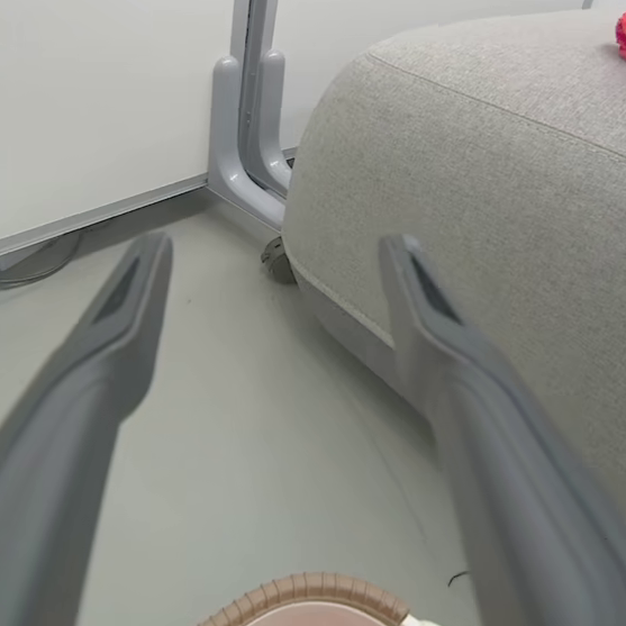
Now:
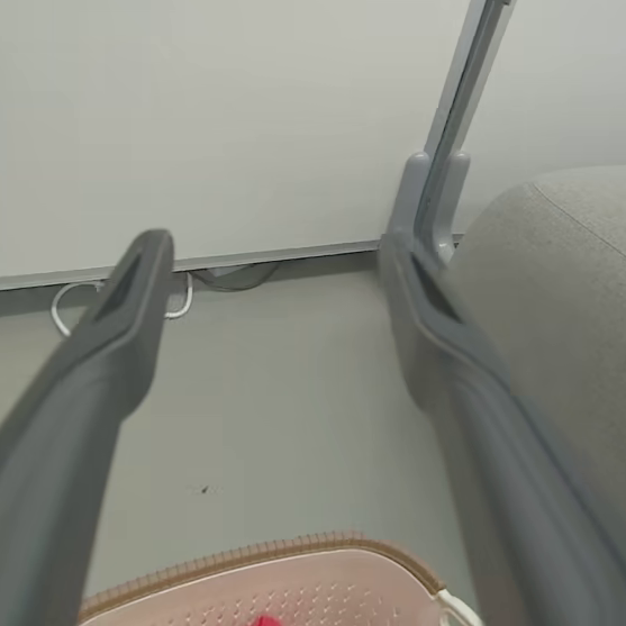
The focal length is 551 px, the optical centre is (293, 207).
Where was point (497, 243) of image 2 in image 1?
[345, 135]
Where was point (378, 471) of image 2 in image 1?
[268, 448]
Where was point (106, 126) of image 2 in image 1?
out of view
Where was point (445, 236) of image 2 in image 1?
[275, 154]
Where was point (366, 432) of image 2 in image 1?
[242, 405]
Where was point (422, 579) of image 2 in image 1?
[377, 614]
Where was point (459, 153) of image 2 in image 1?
[270, 52]
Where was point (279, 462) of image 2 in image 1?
[141, 486]
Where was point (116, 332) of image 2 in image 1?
on the gripper
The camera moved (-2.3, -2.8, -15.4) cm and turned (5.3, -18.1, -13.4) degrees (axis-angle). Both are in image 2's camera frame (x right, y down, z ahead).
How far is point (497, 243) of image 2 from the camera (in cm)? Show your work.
Match in image 1: (345, 135)
Lens distortion: small
Corrected for the turn = (345, 135) rotated by (-5.3, 18.1, 13.4) degrees = (541, 219)
Parallax in x = 541 − 497 = 44 px
Pixels from centre = 541 − 293 = 248 px
Depth = (focal length × move right − pixels from centre × move ahead) / parallax = (551 × (-2.3) − 248 × (-15.4)) / 44 = (-1267.3 − (-3819.2)) / 44 = 2551.9 / 44 = 58.0 cm
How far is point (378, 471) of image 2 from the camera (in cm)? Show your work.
Match in image 1: (268, 448)
Lens distortion: small
Corrected for the turn = (268, 448) rotated by (-5.3, 18.1, 13.4) degrees = (381, 525)
Parallax in y = 525 − 471 = 54 px
Pixels from centre = 525 − 207 = 318 px
Depth = (focal length × move down − pixels from centre × move ahead) / parallax = (551 × (-2.8) − 318 × (-15.4)) / 54 = (-1542.8 − (-4897.2)) / 54 = 3354.4 / 54 = 62.1 cm
